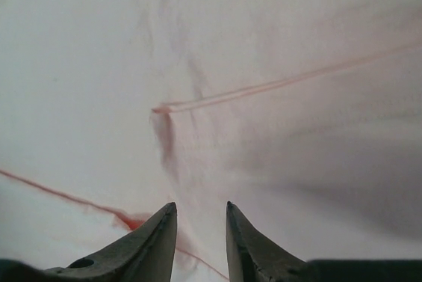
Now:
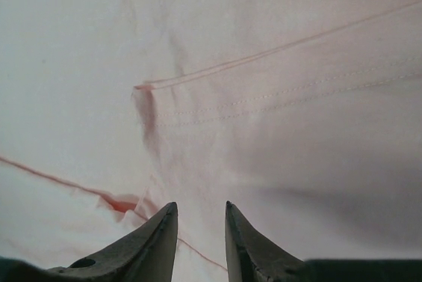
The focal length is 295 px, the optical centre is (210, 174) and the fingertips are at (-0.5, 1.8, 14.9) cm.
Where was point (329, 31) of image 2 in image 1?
[355, 60]
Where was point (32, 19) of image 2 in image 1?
[42, 37]
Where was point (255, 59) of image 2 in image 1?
[278, 86]
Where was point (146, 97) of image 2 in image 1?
[164, 120]
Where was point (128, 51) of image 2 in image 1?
[145, 73]
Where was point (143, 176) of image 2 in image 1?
[159, 196]
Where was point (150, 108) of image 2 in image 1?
[168, 131]
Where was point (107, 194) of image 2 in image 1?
[122, 212]
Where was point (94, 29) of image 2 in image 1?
[108, 50]
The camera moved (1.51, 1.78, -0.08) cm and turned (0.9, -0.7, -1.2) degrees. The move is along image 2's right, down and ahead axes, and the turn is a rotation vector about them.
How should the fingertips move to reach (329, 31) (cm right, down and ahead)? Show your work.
Match in image 1: (355, 60)
Lens distortion: small
Without the rotation = (355, 60) rotated by (-0.9, 0.7, 1.2) degrees = (361, 68)
Shift in y = 68 − 31 = 37 px
Pixels from centre = 68 − 174 = -106 px
Depth = (focal length × move down − pixels from centre × move ahead) ÷ shift = (295 × 1.78 − (-106) × (-0.08)) ÷ 37 = (525.1 − 8.48) ÷ 37 = 516.62 ÷ 37 = 14.0 cm
Right of the camera = (x − centre x) × depth ÷ focal length = (329 − 210) × 14.0 ÷ 295 = 5.6 cm
Down from the camera = (y − centre y) × depth ÷ focal length = (31 − 174) × 14.0 ÷ 295 = -6.8 cm
Offset = (right, down, depth) − fingertips = (5.6, -6.8, 14.0) − (-0.5, 1.8, 14.9) = (6.1, -8.6, -0.9) cm
Between the fingers? no
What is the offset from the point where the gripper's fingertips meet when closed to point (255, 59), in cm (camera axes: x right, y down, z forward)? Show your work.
Match in image 1: (278, 86)
Lens distortion: small
Without the rotation = (278, 86) rotated by (-0.9, 0.7, 1.2) degrees = (283, 92)
Shift in y = 92 − 59 = 33 px
Pixels from centre = 92 − 174 = -82 px
Depth = (focal length × move down − pixels from centre × move ahead) ÷ shift = (295 × 1.78 − (-82) × (-0.08)) ÷ 33 = (525.1 − 6.56) ÷ 33 = 518.54 ÷ 33 = 15.7 cm
Right of the camera = (x − centre x) × depth ÷ focal length = (255 − 210) × 15.7 ÷ 295 = 2.4 cm
Down from the camera = (y − centre y) × depth ÷ focal length = (59 − 174) × 15.7 ÷ 295 = -6.1 cm
Offset = (right, down, depth) − fingertips = (2.4, -6.1, 15.7) − (-0.5, 1.8, 14.9) = (2.9, -7.9, 0.8) cm
Between the fingers? no
